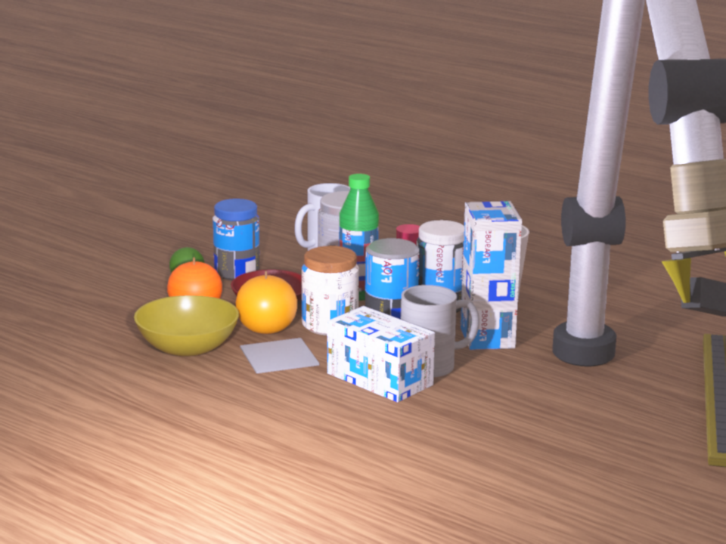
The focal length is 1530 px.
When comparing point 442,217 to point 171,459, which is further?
point 442,217

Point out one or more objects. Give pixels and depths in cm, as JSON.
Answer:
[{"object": "mug", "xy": [439, 320], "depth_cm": 196.6}, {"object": "tile", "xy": [279, 355], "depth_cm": 204.5}]

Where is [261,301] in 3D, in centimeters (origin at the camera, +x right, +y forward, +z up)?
(-13.8, 207.2, -4.0)

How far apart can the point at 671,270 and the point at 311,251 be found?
72.4cm

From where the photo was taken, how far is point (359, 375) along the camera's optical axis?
6.428 feet

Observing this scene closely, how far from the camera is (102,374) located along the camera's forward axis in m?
1.99

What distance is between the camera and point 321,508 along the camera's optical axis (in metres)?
1.68

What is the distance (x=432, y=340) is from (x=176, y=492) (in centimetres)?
41.1

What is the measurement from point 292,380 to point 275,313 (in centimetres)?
13.0

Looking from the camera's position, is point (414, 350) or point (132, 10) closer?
point (414, 350)

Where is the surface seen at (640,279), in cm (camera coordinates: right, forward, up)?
(42.0, 231.9, -1.2)

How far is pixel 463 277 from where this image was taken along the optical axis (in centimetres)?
210.7

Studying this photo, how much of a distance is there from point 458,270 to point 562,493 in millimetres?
517

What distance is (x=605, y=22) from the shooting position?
1.82 meters

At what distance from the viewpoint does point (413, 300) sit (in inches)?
79.54

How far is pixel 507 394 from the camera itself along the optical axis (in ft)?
6.39

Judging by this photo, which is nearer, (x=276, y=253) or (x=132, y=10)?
(x=276, y=253)

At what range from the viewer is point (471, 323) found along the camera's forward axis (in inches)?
81.10
